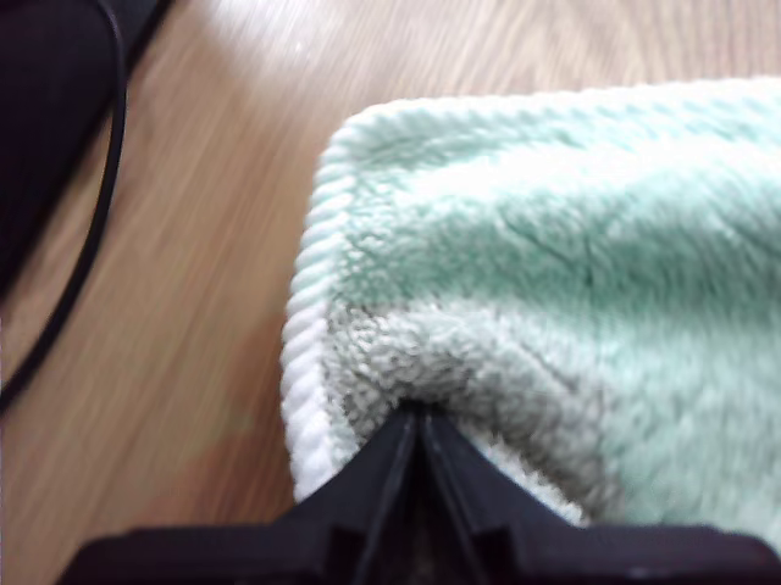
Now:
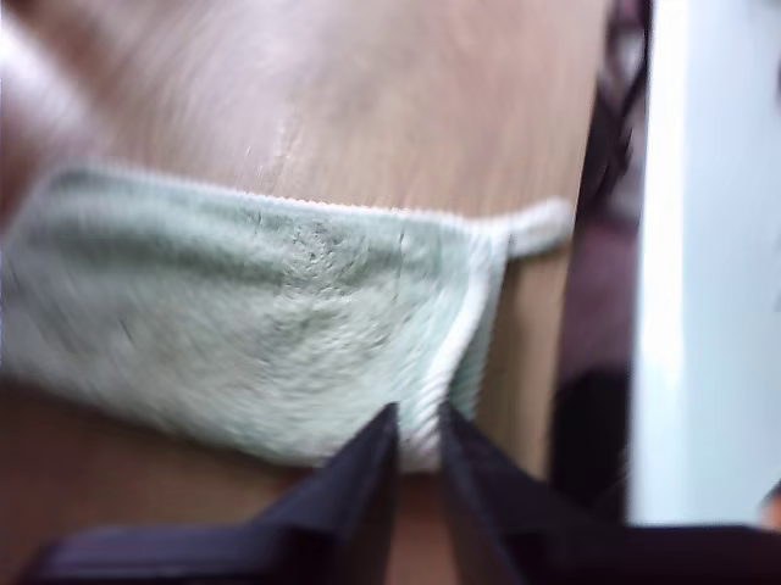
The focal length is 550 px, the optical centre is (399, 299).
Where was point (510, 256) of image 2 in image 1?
out of view
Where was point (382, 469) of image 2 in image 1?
on the gripper
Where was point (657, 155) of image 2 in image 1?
out of view
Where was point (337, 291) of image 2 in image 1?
out of view
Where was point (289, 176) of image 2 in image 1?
out of view
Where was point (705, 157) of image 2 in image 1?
out of view
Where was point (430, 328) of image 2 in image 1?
out of view
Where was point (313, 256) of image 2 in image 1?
out of view
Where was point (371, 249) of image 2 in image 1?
out of view
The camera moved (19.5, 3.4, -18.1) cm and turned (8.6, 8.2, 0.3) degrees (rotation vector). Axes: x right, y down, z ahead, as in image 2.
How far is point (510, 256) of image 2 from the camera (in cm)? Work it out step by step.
Match in image 1: out of view, so can't triangulate
Depth ≈ 27.9 cm
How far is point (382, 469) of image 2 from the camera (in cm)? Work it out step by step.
Match in image 1: it moves with the camera, so can't triangulate
Depth ≈ 10.4 cm
